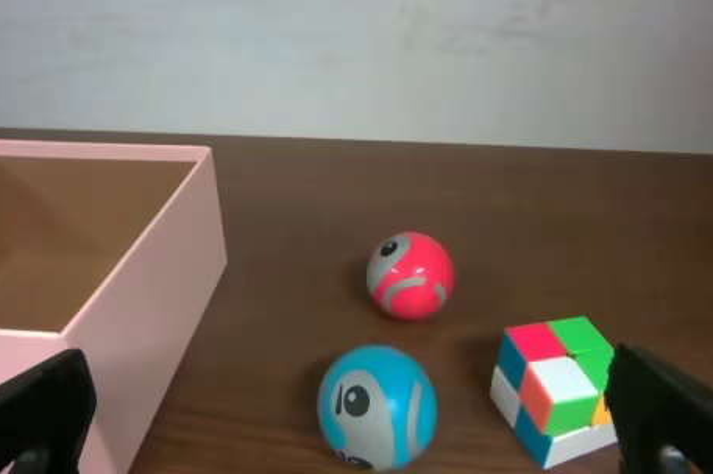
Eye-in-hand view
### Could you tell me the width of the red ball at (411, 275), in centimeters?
Approximately 5.7 centimeters.

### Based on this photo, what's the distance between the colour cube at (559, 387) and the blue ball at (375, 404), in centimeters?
They're about 9.0 centimeters apart.

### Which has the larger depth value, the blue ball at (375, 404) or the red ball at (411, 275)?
That's the red ball.

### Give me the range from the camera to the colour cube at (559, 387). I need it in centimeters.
Maybe 24.2 centimeters.

